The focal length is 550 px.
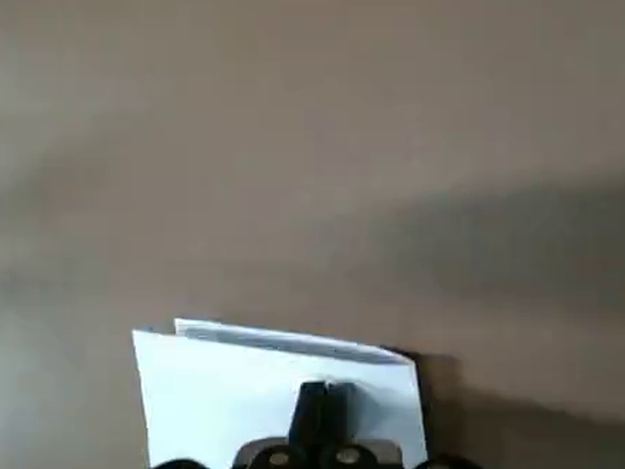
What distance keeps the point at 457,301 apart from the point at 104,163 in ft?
0.726

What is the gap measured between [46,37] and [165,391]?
23.8 cm

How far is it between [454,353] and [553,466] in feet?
0.114

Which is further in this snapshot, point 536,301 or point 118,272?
point 118,272

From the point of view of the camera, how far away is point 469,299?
0.455ft

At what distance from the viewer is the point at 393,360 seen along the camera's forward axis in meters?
0.151

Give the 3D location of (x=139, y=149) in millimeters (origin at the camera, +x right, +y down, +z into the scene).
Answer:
(-82, -41, 267)

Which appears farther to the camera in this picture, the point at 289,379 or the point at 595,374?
the point at 289,379

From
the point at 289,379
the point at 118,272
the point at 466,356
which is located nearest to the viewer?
the point at 466,356

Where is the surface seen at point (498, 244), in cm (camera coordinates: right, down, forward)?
(4.6, 0.2, 13.2)

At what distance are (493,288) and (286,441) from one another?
6.1 centimetres

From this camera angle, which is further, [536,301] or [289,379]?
[289,379]

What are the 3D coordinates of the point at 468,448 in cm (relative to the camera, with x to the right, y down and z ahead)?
(4.1, 5.6, 14.2)

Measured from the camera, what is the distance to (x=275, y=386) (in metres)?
0.181

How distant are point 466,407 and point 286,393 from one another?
0.061 m

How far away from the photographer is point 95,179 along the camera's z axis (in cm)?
30.7

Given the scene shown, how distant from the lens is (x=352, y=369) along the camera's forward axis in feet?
0.520

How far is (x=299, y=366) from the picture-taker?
0.568 ft

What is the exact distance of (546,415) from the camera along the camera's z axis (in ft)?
0.415

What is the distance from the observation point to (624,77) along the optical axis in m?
0.108

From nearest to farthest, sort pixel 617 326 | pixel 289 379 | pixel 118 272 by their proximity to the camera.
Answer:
pixel 617 326
pixel 289 379
pixel 118 272

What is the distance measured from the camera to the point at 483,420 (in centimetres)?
13.8
